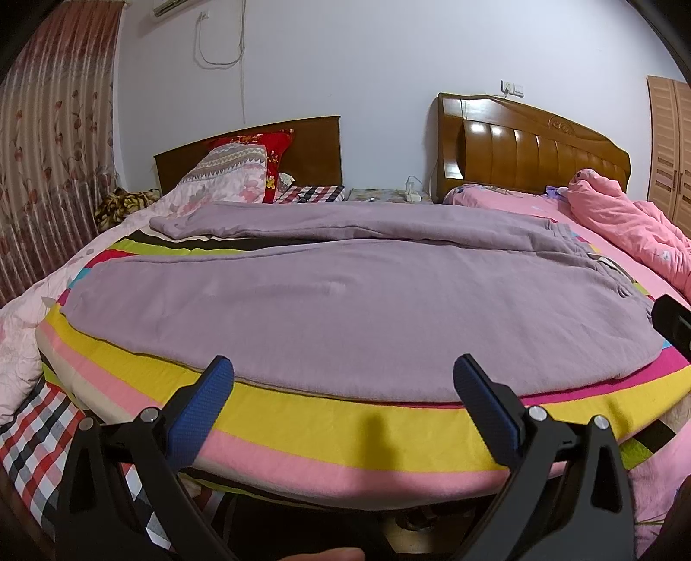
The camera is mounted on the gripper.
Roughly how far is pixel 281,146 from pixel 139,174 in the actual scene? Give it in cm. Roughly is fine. ~140 cm.
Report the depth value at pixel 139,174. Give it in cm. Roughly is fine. ~163 cm.
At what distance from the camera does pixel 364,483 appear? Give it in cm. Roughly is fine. ~11 cm.
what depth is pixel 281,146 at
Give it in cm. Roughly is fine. ~139 cm.
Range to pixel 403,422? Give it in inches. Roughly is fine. ~5 in.
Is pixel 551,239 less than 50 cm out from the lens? Yep.
